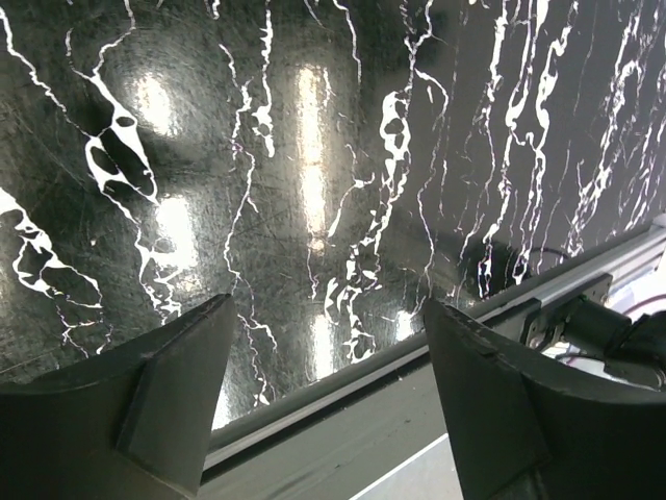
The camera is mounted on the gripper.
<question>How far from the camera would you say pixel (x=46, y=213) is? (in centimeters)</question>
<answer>17.2 centimeters</answer>
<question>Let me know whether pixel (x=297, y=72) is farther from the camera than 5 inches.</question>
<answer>yes</answer>
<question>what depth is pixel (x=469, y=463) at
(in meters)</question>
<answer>0.101 meters</answer>
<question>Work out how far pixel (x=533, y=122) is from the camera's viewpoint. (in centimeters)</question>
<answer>34.6 centimeters</answer>
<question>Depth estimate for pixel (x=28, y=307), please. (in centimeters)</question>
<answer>18.2 centimeters</answer>
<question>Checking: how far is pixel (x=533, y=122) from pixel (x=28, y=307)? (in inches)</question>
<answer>14.8 inches</answer>
